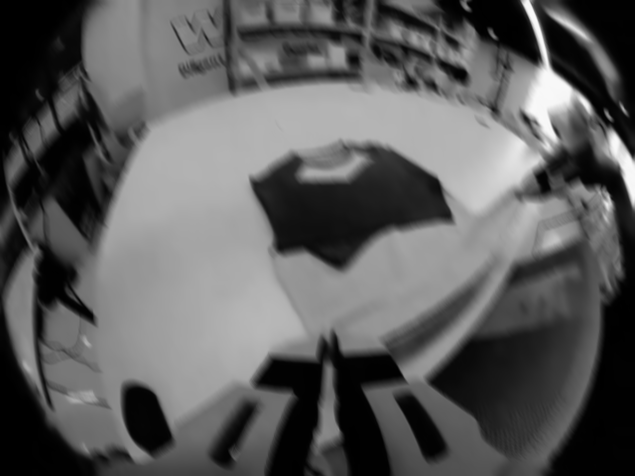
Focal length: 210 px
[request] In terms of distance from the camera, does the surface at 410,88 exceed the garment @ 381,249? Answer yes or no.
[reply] Yes
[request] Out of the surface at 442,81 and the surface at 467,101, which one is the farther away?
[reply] The surface at 442,81 sits farther back.
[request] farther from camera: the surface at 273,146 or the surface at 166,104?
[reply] The surface at 166,104, I'd say.
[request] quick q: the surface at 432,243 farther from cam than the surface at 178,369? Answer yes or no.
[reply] Yes
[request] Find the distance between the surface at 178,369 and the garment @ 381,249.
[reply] Somewhere around 298 mm.
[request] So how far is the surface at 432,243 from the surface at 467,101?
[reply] About 1969 mm, straight-line.
